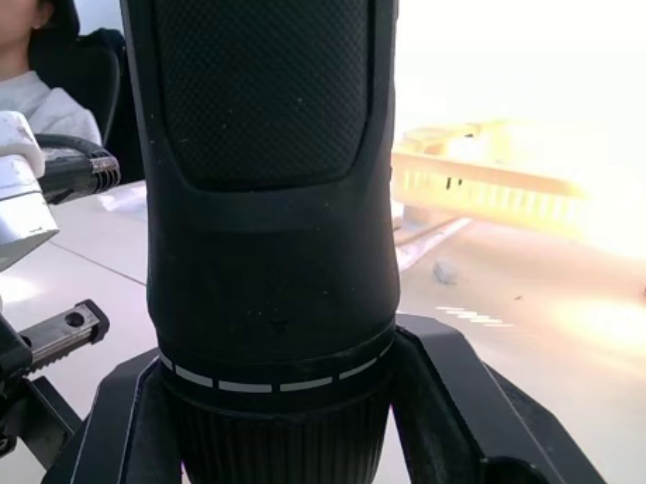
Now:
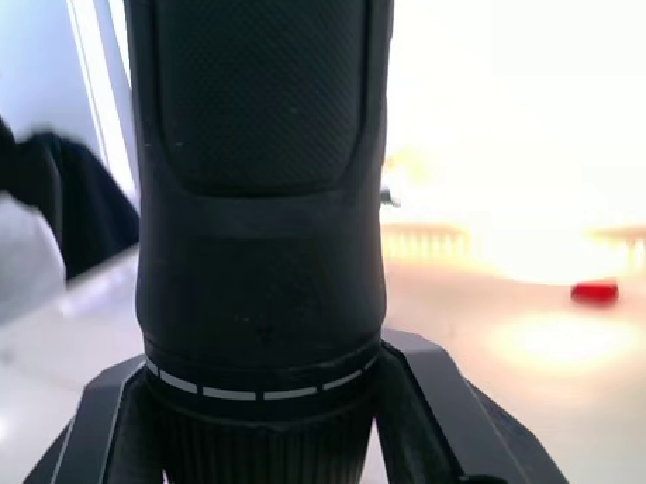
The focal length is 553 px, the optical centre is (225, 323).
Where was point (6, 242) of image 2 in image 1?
[52, 128]
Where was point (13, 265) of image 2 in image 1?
hidden
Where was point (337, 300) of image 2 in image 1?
on the gripper
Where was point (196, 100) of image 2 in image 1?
on the gripper
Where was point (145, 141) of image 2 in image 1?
on the gripper
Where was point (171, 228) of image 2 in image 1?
on the gripper
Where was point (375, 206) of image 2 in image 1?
on the gripper
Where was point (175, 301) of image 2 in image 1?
on the gripper
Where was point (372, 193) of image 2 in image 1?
on the gripper
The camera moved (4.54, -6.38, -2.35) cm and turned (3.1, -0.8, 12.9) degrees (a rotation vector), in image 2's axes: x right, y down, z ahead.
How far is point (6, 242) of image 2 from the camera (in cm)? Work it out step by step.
In image 1: (52, 128)
Lens distortion: small
With the camera's turn undone = (52, 128) rotated by (-3.1, 0.8, -12.9) degrees = (28, 203)
Parallax in y = 203 − 242 = -39 px
Pixels from centre = 203 − 323 = -120 px
Depth = (focal length × move down − pixels from centre × move ahead) / parallax = (553 × (-6.38) − (-120) × (-2.35)) / (-39) = (-3528.14 − 282) / (-39) = -3810.14 / (-39) = 97.7 cm
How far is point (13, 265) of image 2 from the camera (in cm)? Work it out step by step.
In image 1: hidden, so can't triangulate
Depth ≈ 98.3 cm
